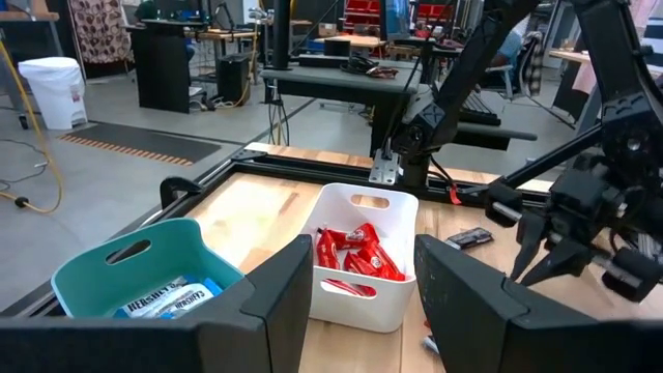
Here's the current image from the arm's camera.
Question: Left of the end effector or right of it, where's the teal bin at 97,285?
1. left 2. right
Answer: 1. left

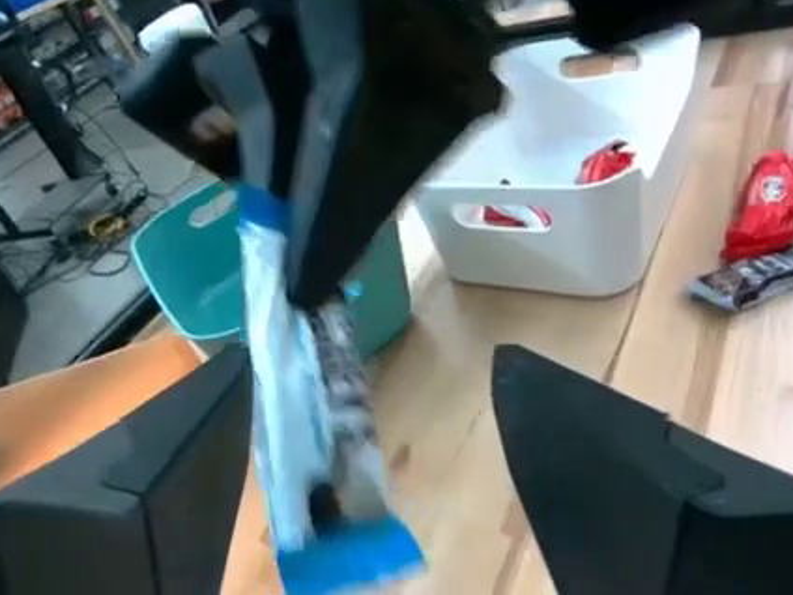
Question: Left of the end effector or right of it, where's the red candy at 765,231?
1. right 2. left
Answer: 1. right

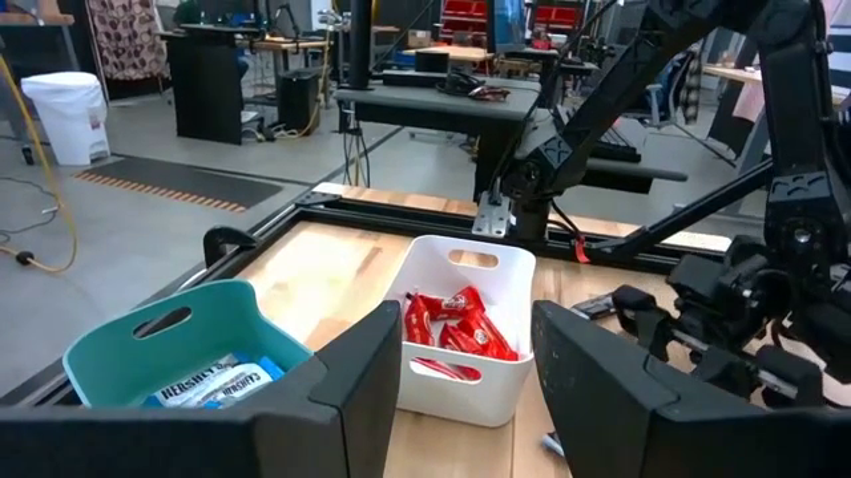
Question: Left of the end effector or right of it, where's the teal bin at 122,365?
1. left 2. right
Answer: 1. left

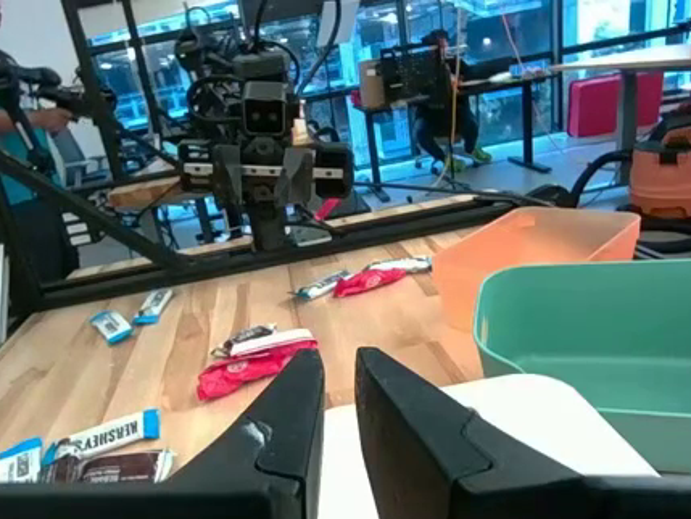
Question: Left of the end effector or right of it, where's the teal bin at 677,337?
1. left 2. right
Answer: 2. right

